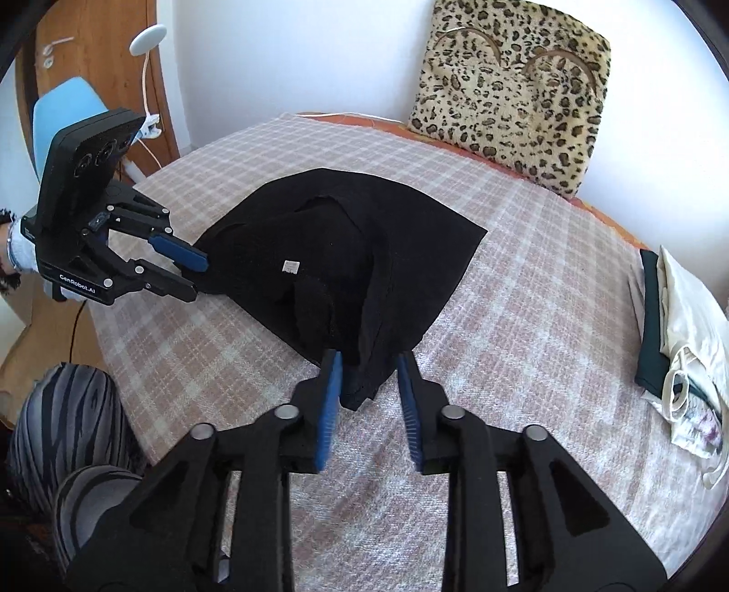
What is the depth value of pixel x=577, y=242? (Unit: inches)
11 in.
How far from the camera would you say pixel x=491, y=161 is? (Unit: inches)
Approximately 17 in.
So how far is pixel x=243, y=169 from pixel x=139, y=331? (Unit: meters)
roughly 0.29 m
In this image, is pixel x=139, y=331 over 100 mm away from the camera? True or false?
True
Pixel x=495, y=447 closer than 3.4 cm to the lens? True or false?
False
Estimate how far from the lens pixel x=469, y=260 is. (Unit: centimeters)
Around 24 cm.
